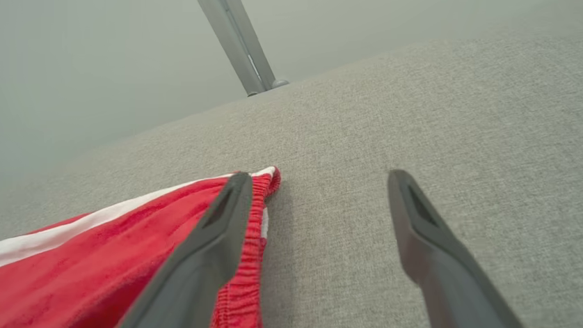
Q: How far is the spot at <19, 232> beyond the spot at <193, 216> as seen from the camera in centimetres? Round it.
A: ~12 cm.
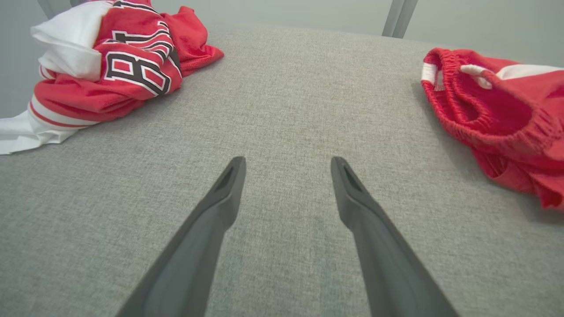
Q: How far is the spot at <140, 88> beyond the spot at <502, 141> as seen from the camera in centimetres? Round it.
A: ~4 cm.
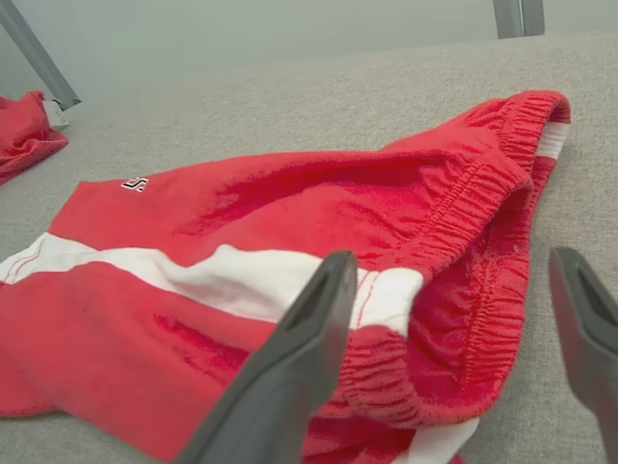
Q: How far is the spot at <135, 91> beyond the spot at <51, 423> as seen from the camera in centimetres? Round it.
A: ~35 cm.
